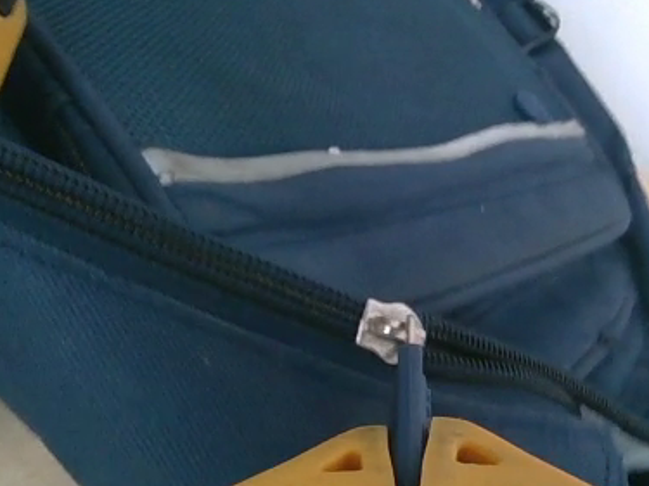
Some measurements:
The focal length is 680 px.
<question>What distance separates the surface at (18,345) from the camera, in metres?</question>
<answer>~0.121m.</answer>
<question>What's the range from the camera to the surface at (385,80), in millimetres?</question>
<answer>~241mm.</answer>
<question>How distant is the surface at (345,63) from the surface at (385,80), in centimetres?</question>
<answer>~1.7cm.</answer>
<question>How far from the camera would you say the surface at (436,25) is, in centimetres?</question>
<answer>~28.5cm.</answer>
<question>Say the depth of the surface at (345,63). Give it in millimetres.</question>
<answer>~233mm.</answer>
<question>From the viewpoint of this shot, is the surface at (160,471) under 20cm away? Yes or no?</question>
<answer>Yes.</answer>
